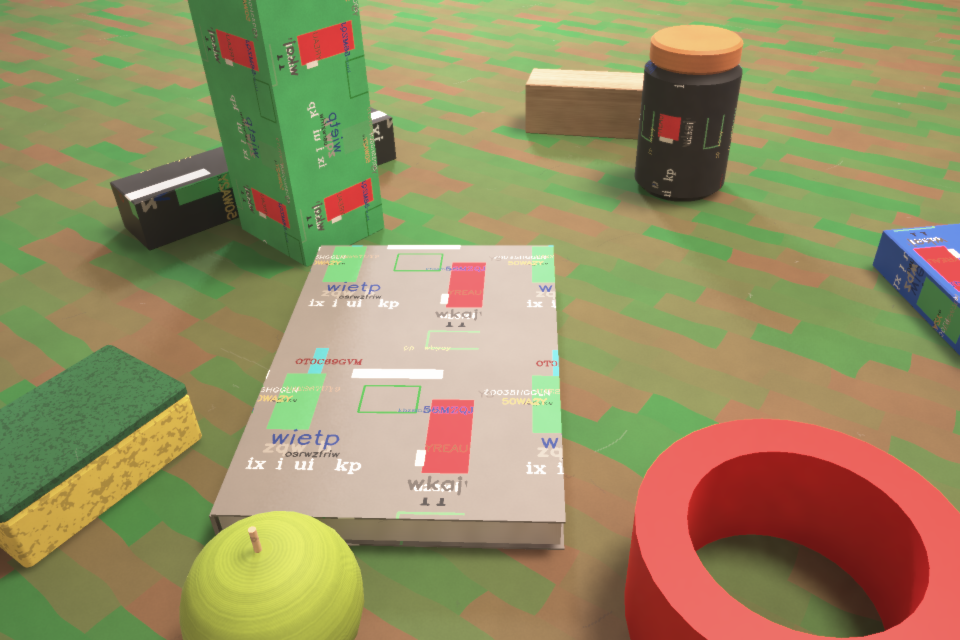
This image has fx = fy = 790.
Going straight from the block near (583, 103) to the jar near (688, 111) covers 0.138 metres.
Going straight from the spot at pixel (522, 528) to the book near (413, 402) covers 0.084 metres.
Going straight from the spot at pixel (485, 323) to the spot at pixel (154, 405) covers 0.165 metres.
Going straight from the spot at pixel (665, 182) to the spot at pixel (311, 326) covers 0.267 metres.
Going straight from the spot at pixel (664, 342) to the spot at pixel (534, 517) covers 0.153 metres.
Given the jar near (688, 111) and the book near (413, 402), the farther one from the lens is the jar.
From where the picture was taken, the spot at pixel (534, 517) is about 0.312 metres away.
